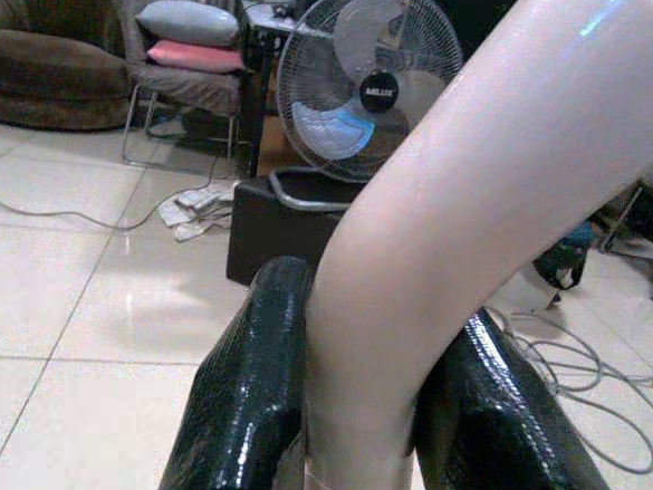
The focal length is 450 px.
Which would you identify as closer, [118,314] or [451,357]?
[451,357]

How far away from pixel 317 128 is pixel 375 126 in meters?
0.129

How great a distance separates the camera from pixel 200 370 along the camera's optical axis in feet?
0.214

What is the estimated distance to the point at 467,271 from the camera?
60 mm

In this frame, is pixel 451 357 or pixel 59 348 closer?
pixel 451 357

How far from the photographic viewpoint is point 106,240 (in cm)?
123.9

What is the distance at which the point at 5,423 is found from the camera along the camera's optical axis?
0.775m

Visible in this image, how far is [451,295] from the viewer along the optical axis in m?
0.061

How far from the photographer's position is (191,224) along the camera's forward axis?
137.4 cm

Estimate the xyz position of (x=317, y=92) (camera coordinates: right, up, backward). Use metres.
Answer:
(-0.020, 0.324, -0.951)

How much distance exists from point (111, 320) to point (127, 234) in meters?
0.356

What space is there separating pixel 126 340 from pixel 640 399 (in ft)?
3.923

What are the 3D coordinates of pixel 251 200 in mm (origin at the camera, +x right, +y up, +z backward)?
(-177, 106, -1063)

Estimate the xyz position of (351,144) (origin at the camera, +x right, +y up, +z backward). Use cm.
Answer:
(5.3, 22.4, -100.5)

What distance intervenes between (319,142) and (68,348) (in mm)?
678

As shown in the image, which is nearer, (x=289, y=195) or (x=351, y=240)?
(x=351, y=240)

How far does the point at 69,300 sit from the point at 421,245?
114.2 cm

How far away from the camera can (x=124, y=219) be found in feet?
4.410

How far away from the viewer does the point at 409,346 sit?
6.4 centimetres

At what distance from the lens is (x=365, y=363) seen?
0.217 ft

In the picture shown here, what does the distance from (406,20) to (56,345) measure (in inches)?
38.73

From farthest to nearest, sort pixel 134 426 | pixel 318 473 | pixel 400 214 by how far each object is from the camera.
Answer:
pixel 134 426 > pixel 318 473 > pixel 400 214

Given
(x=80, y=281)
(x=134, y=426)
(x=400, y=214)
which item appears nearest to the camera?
(x=400, y=214)
